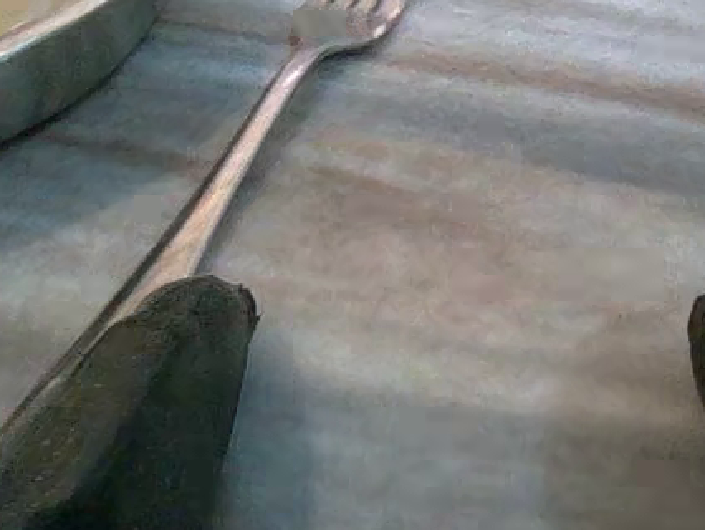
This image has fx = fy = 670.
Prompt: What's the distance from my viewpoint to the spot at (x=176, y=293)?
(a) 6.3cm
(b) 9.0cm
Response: b

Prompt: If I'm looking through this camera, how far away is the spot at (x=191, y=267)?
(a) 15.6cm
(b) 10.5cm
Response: b

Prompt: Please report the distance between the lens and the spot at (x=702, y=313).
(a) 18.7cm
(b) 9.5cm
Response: b

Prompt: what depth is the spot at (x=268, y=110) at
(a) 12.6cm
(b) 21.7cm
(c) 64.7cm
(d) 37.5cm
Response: a

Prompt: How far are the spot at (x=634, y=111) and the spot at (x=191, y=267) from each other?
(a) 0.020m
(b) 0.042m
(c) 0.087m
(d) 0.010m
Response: c

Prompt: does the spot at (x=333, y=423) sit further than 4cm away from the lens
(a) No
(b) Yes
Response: b

